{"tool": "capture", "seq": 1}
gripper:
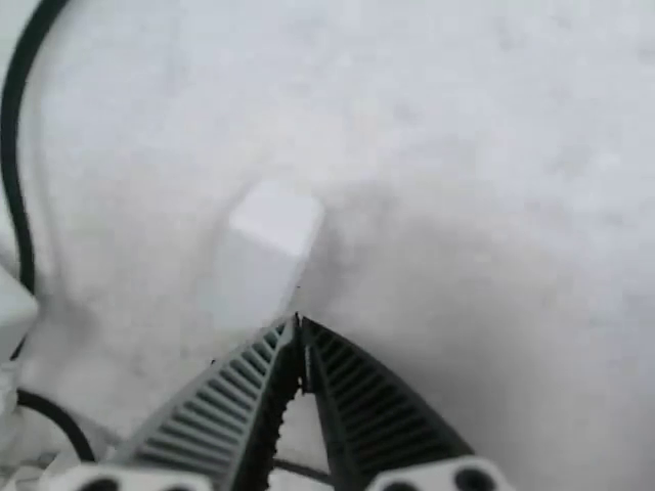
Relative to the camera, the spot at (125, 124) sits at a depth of 13.0 cm.
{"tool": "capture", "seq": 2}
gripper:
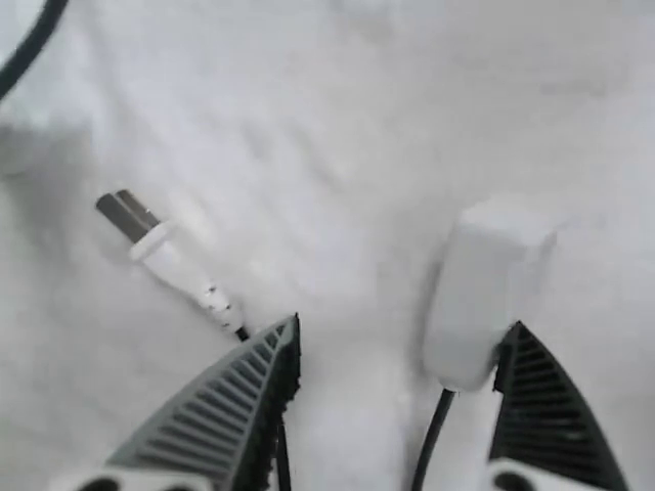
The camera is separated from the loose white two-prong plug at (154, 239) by 15.3 cm.
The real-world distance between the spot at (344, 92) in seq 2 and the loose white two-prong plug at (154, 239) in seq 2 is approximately 7.7 cm.
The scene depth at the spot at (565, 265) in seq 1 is 14.0 cm.
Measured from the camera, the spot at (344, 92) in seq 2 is 13.5 cm away.
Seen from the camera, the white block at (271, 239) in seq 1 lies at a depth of 13.7 cm.
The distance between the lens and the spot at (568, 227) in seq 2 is 14.0 cm.
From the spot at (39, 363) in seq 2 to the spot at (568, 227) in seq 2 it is 18.7 cm.
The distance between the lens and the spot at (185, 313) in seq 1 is 15.4 cm.
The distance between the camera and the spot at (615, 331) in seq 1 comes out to 14.8 cm.
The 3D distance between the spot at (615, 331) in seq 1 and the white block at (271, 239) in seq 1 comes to 11.3 cm.
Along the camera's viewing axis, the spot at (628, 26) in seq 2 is 12.4 cm out.
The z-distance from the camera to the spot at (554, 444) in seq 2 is 8.2 cm.
